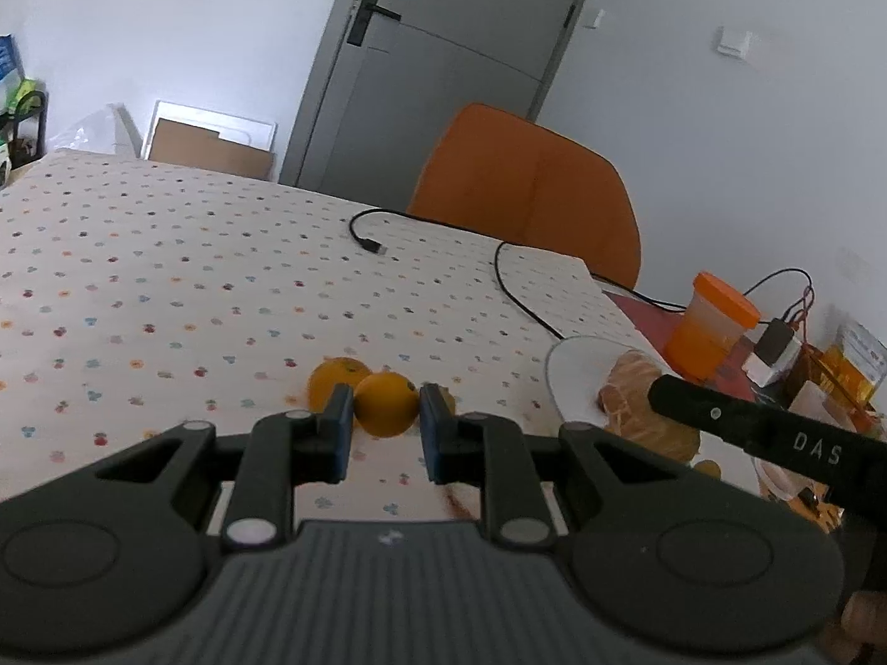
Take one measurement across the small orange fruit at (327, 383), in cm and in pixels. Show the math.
Actual span ≈ 3.3 cm
Opposite edges: (308, 400), (356, 359)
Span in the image = √((356 − 308)² + (400 − 359)²) = 63 px
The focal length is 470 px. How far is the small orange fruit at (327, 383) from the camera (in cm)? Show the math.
Depth = focal length × actual span ÷ span in the image = 470 × 3.3 ÷ 63 = 24.6 cm
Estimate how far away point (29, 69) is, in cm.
123.4
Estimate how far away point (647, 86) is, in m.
1.176
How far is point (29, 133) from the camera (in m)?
1.309
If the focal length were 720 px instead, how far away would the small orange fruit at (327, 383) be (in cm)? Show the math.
Depth = focal length × actual span ÷ span in the image = 720 × 3.3 ÷ 63 = 37.7 cm
